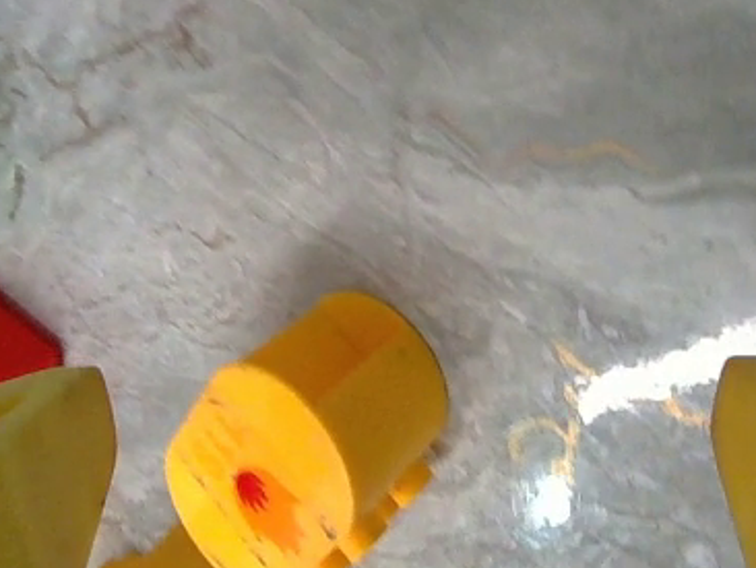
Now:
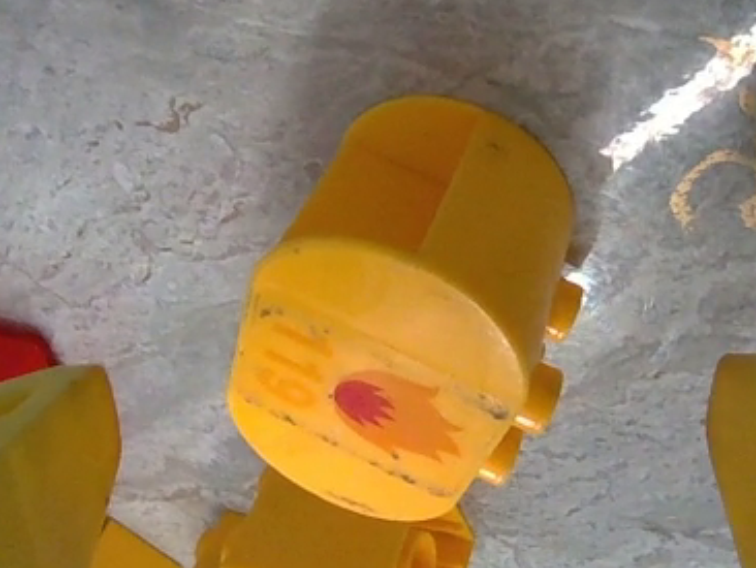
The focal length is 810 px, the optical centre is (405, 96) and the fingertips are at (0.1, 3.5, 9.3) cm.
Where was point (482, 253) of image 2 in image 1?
[358, 421]
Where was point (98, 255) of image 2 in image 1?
[127, 307]
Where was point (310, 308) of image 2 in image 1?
[241, 411]
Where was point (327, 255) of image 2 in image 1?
[262, 380]
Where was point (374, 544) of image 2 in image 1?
out of view
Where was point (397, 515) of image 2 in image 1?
out of view
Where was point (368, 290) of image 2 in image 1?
[279, 414]
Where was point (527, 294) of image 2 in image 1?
[380, 462]
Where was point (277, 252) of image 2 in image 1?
[234, 366]
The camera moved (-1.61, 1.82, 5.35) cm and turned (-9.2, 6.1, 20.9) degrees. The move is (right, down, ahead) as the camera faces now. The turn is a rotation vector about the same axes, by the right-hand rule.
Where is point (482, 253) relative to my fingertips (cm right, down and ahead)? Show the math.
In image 1: (358, 421)
Lens distortion: small
Without the rotation = (358, 421) rotated by (9.2, -6.1, -20.9) degrees = (368, 292)
Shift in x = 368 − 482 = -114 px
Pixels from centre = 368 − 405 = -37 px
Depth = (focal length × move right − pixels from centre × move ahead) / shift = (810 × (-1.61) − (-37) × 5.35) / (-114) = (-1304.1 − (-197.95)) / (-114) = -1106.15 / (-114) = 9.7 cm
Right of the camera = (x − centre x) × depth / focal length = (482 − 405) × 9.7 / 810 = 0.9 cm
Down from the camera = (y − centre y) × depth / focal length = (253 − 96) × 9.7 / 810 = 1.9 cm
From the fingertips = (right, down, depth) − fingertips = (0.9, 1.9, 9.7) − (0.1, 3.5, 9.3) = (0.8, -1.6, 0.4) cm
Between the fingers? maybe
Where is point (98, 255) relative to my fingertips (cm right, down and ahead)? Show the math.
In image 1: (127, 307)
Lens distortion: small, but the point shifts too little to triangulate reliably
Estimated depth ≈ 17.2 cm
Right of the camera = (x − centre x) × depth / focal length = (98 − 405) × 17.2 / 810 = -6.5 cm
Down from the camera = (y − centre y) × depth / focal length = (255 − 96) × 17.2 / 810 = 3.4 cm
From the fingertips = (right, down, depth) − fingertips = (-6.5, 3.4, 17.2) − (0.1, 3.5, 9.3) = (-6.6, -0.1, 7.9) cm
Between the fingers? no
